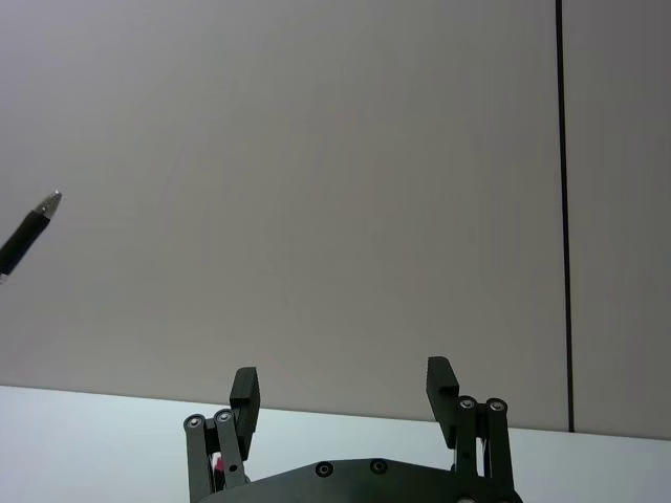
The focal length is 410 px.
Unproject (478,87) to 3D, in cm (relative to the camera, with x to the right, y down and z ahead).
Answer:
(11.7, -13.2, 32.8)

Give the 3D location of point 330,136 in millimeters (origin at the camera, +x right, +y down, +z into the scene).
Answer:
(-2, -107, 382)

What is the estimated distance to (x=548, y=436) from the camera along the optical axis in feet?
1.253

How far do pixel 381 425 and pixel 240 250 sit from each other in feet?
0.798

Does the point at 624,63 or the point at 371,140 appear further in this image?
the point at 371,140

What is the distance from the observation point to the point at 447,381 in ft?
0.483

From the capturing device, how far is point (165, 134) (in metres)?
0.443

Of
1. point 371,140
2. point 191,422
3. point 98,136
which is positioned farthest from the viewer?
point 98,136

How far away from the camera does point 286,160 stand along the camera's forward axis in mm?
405

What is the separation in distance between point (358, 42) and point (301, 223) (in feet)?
0.571

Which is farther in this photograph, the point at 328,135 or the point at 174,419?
the point at 174,419

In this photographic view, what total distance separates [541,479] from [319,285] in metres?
0.261

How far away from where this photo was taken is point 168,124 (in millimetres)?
437

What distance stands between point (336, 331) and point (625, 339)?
0.862 feet

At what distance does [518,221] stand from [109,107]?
44.1 centimetres

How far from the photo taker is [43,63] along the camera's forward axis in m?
0.469

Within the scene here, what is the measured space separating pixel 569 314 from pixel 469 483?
0.313m

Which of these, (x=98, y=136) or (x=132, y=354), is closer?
(x=98, y=136)

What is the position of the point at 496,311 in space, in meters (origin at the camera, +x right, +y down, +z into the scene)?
(0.150, 0.055, 0.376)

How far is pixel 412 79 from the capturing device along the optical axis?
1.125ft

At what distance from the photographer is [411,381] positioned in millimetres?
429

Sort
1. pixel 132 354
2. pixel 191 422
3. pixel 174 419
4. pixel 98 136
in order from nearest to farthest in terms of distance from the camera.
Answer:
1. pixel 191 422
2. pixel 98 136
3. pixel 174 419
4. pixel 132 354

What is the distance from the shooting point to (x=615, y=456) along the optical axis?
34.8 centimetres
